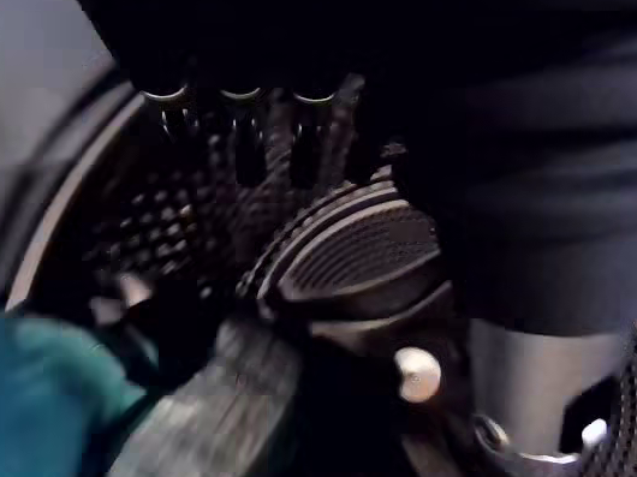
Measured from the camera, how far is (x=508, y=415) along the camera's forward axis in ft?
0.248

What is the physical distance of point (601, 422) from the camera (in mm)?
74

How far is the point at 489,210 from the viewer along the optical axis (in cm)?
6.2

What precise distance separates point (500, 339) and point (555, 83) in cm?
4.2

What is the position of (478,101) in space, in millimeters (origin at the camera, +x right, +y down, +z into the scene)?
(25, -21, 56)

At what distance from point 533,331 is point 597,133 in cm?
3.2

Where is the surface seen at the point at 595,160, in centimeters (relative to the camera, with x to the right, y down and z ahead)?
(4.0, -1.1, 5.2)

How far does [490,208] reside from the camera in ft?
0.204

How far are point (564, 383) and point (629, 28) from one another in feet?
0.181

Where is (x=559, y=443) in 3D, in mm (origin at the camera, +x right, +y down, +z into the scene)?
(54, 46, 81)

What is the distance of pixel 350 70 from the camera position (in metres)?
0.069

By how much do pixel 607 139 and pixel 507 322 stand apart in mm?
32

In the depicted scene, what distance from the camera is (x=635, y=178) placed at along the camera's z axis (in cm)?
4.9

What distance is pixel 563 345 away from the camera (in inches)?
2.39

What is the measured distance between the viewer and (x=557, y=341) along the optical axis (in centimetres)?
6.1

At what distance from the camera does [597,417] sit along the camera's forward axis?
0.233 ft
